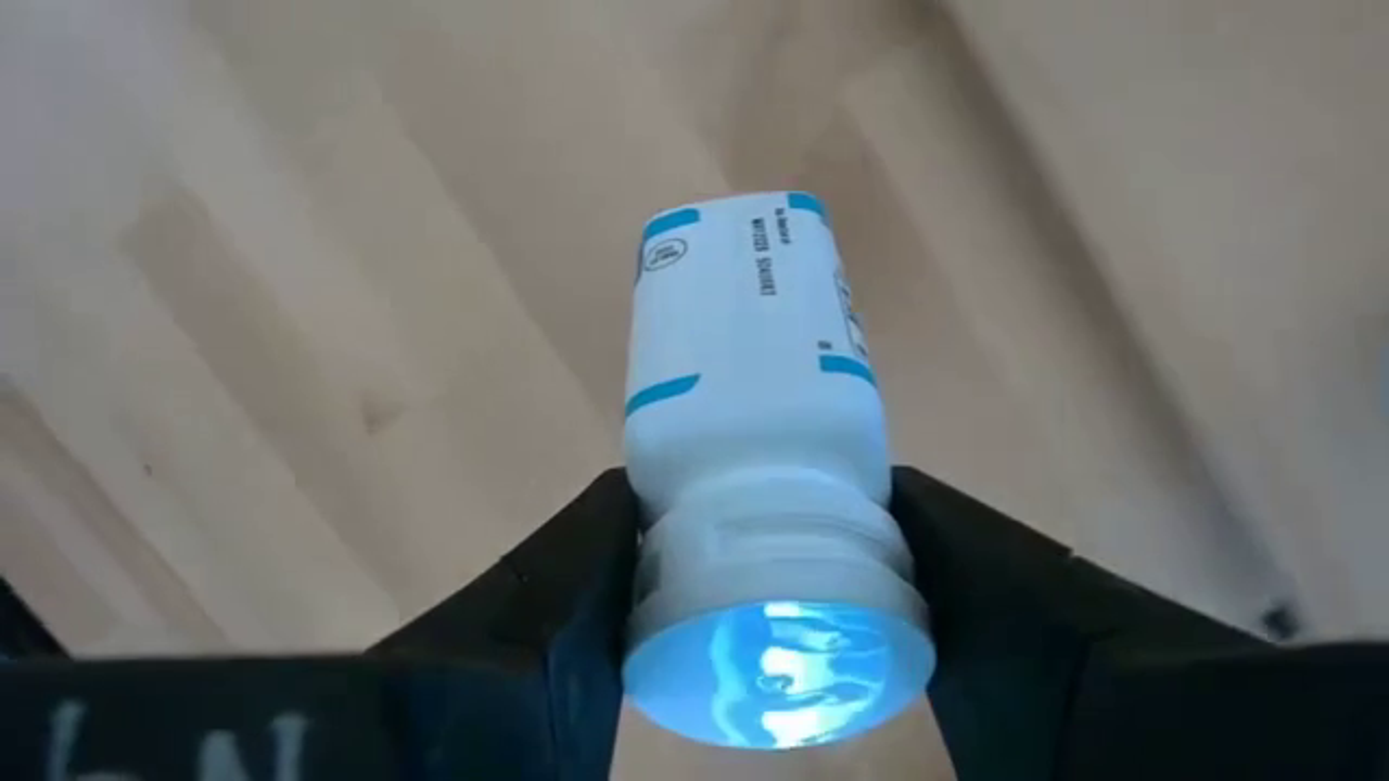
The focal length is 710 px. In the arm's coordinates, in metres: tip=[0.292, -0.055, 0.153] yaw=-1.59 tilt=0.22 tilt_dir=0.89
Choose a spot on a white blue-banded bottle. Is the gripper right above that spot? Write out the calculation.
White blue-banded bottle: pixel (752, 346)
Where the gripper would land: (759, 508)
Offset right in the image ≈ -0.001 m
Offset up in the image ≈ 0.026 m
Image right, in the arm's axes = (cos(yaw), sin(yaw)) = (cos(-1.59), sin(-1.59)) = (-0.019, -1.000)
Image up, in the arm's axes = (-sin(yaw), cos(yaw)) = (1.000, -0.019)
Move = offset right · image right + offset up · image up = -0.001 · (-0.019, -1.000) + 0.026 · (1.000, -0.019) = (0.026, 0.001) m
Target = tip + move = (0.292, -0.055) + (0.026, 0.001) = (0.318, -0.054) m
Distance to move = √(0.026² + 0.001²) = 0.026 m
Lined up (within 0.02 m)? 0.026 ≥ 0.02, so no
